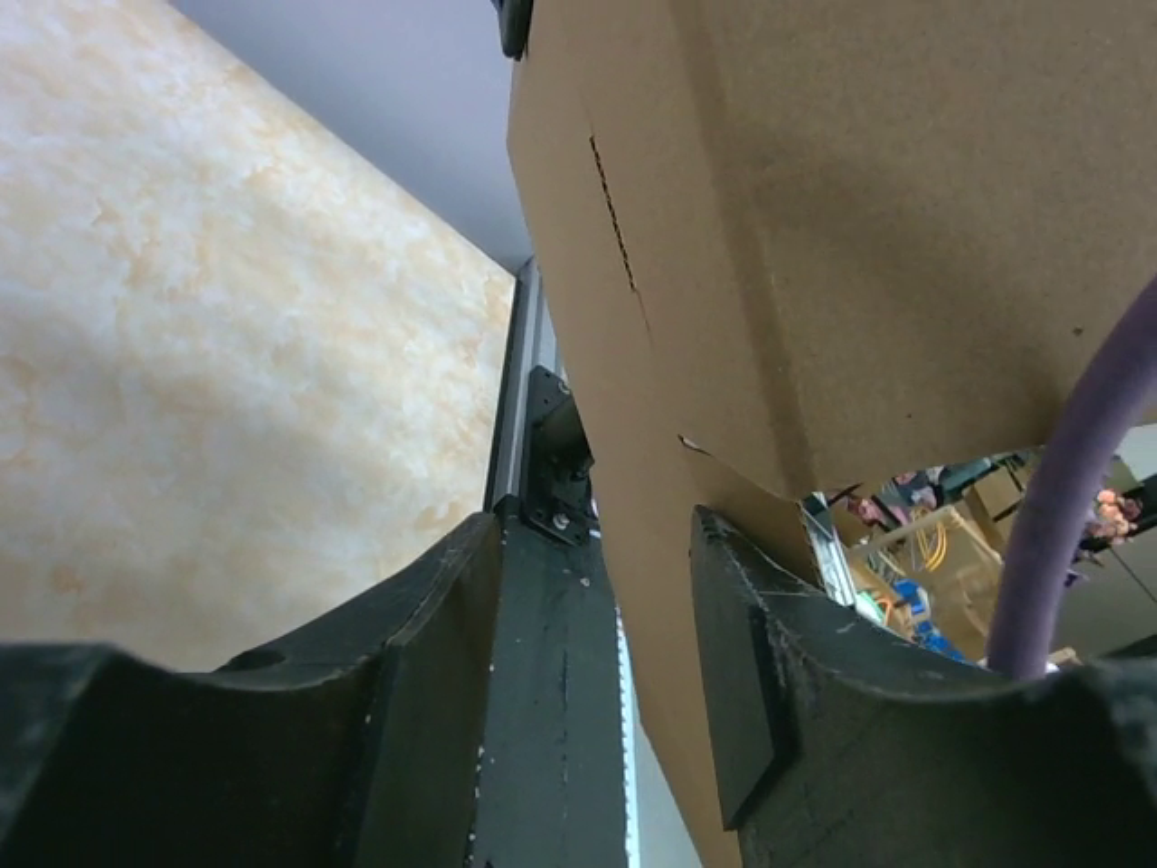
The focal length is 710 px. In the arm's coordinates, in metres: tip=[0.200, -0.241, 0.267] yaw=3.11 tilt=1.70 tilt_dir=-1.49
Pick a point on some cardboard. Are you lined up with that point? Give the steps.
Cardboard: pixel (845, 235)
Spot straight below the gripper: (592, 526)
Offset right in the picture ≈ -0.019 m (measured in the arm's xy plane; from this camera angle, the point appears right of the landing spot)
Offset up in the picture ≈ -0.011 m (measured in the arm's xy plane; from this camera angle, the point appears above the landing spot)
Picture right, in the arm's axes = (cos(yaw), sin(yaw)) = (cos(3.11), sin(3.11)) = (-1.000, 0.032)
Picture up, in the arm's axes = (-sin(yaw), cos(yaw)) = (-0.032, -1.000)
Move = offset right × picture right + offset up × picture up = -0.019 × (-1.000, 0.032) + (-0.011) × (-0.032, -1.000) = (0.019, 0.010) m
New position = tip + move = (0.200, -0.241) + (0.019, 0.010) = (0.219, -0.231) m
Length of the move = √(0.019² + 0.010²) = 0.021 m
Lined up (within 0.02 m)? 0.021 ≥ 0.02, so no
